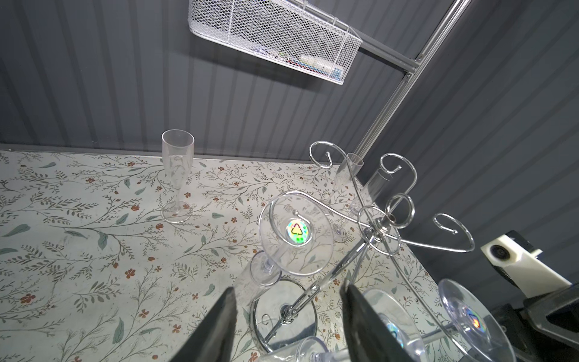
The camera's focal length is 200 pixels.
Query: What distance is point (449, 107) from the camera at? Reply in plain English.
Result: Point (449, 107) sits 69.3 centimeters from the camera.
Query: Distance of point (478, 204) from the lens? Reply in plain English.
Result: The estimated depth of point (478, 204) from the camera is 62.7 centimeters.
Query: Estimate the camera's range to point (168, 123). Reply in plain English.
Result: Judging by eye, point (168, 123) is 60.1 centimeters from the camera.
